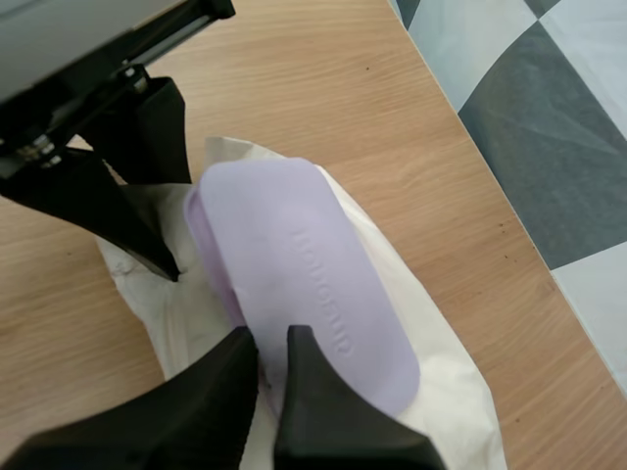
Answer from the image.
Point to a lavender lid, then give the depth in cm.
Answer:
(305, 265), 14.5 cm
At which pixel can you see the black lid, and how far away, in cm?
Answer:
not in this picture
